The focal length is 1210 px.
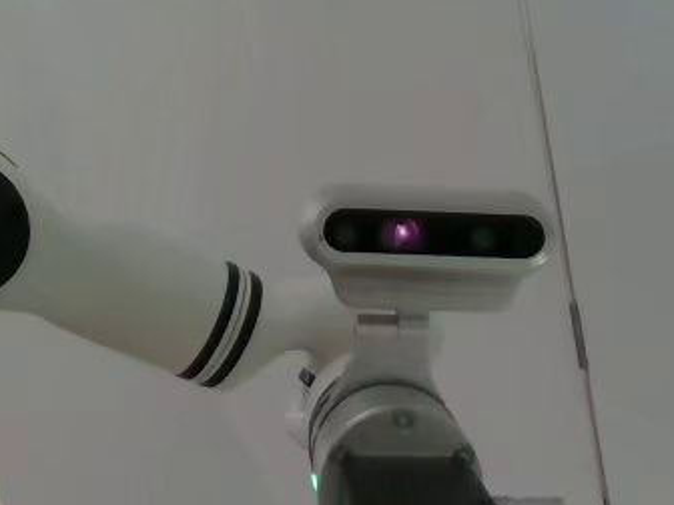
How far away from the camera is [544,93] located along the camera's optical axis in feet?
2.546

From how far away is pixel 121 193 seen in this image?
79.2cm

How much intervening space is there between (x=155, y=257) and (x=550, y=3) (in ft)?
1.234

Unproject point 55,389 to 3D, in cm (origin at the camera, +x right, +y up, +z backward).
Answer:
(-18.1, -8.8, -79.5)

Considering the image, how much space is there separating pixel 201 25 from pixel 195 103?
0.167 feet

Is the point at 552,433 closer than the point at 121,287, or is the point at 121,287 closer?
the point at 121,287

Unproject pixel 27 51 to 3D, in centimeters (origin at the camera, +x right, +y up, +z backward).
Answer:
(-20.0, 13.1, -78.6)

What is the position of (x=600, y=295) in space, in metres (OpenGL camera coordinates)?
(0.170, -0.028, -0.784)

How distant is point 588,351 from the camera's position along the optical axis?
0.787 meters

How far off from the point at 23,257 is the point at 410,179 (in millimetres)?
365

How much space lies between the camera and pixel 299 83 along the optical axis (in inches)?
30.80

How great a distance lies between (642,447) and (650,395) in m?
0.034

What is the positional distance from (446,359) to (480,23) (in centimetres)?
22.0

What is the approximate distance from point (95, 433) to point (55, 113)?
0.687 ft

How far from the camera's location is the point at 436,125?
0.781 metres

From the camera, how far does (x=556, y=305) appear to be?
0.786 m

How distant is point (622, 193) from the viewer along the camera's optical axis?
778mm

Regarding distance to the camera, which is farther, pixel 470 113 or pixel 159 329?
pixel 470 113

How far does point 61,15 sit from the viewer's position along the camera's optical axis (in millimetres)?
784

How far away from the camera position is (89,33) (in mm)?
784

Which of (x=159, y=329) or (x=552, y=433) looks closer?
(x=159, y=329)
